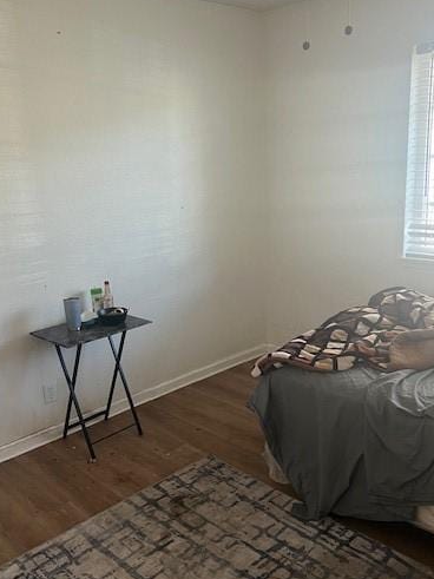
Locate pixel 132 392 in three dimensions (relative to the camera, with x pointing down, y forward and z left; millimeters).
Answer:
(662, 3533, 545)

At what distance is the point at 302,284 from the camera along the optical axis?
161 inches

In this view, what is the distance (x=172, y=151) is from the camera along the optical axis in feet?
11.4

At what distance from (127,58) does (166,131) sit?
480 millimetres

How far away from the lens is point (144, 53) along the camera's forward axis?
10.6ft

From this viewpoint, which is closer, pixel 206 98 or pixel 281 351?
pixel 281 351

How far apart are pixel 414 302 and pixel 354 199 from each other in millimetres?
956

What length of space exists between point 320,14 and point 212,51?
73 centimetres

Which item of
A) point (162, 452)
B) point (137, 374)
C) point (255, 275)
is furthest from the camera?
point (255, 275)

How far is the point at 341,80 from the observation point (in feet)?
11.8

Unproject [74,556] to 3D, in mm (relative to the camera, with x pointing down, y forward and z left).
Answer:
(1076, 2198, 574)

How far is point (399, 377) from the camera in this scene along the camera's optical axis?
238 centimetres

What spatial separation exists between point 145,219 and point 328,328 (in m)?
1.31

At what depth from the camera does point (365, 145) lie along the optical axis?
11.7 ft

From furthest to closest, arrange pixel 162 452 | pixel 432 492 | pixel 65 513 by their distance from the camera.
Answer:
pixel 162 452
pixel 65 513
pixel 432 492

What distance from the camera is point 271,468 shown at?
266 centimetres

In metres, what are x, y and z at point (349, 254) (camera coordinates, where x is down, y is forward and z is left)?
(-0.24, 3.77, -0.90)

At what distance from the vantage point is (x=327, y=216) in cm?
385

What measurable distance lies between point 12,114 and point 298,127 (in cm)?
199

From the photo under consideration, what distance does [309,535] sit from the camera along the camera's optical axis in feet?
7.53

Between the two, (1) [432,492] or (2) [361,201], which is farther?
(2) [361,201]

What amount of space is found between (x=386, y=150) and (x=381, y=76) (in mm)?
445

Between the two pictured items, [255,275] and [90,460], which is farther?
[255,275]
